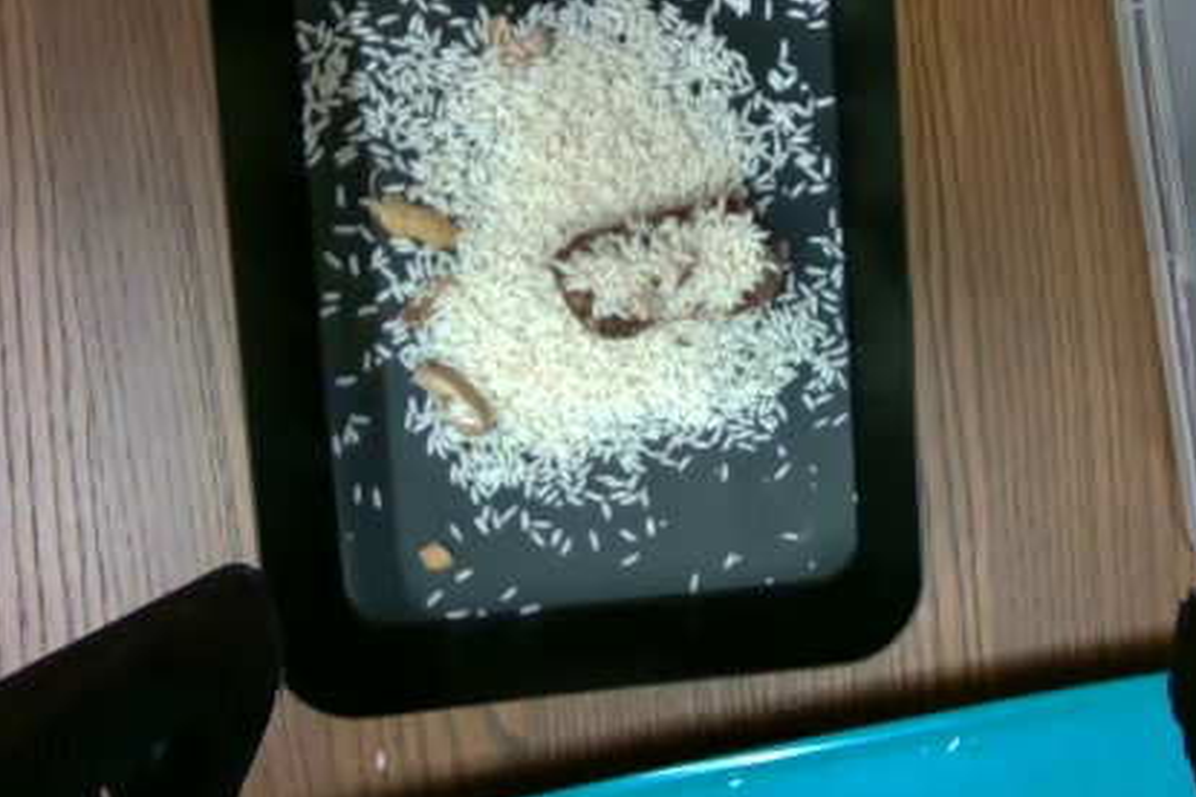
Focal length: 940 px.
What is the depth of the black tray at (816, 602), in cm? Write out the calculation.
Physical span ≈ 20.8 cm
Opposite edges: (236, 242), (900, 208)
Span in the image = √((900 − 236)² + (242 − 208)²) = 665 px
Depth = focal length × physical span ÷ span in the image = 940 × 20.8 ÷ 665 = 29.4 cm
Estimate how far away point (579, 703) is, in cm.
30.6
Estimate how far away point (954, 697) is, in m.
0.322
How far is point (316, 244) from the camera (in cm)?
28.8
